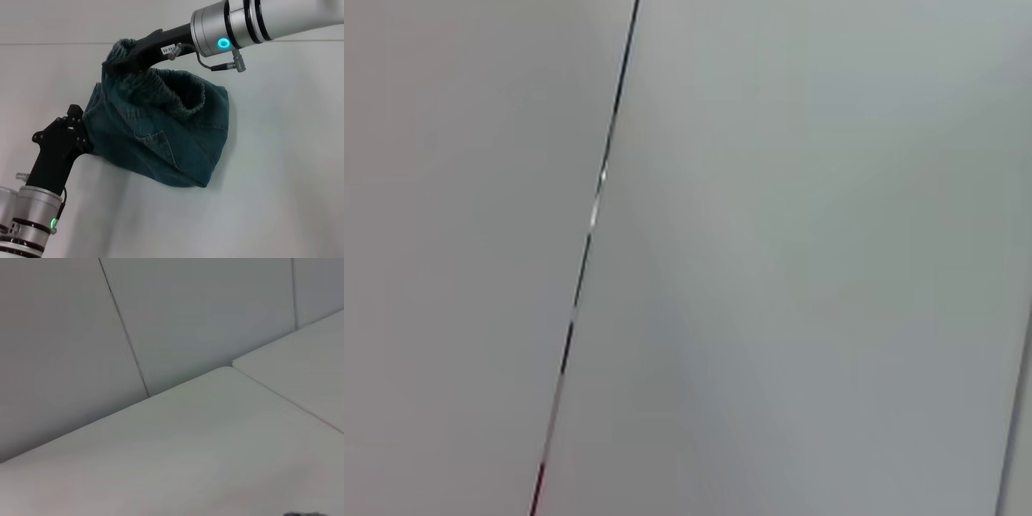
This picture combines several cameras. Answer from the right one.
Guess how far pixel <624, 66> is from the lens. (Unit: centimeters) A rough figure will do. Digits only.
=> 104
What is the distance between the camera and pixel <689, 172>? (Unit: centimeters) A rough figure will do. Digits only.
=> 104
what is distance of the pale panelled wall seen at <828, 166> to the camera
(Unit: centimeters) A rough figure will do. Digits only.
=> 106
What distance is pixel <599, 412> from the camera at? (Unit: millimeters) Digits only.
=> 1024
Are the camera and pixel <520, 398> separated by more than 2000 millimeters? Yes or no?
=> No.
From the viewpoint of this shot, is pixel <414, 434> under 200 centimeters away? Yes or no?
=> Yes.
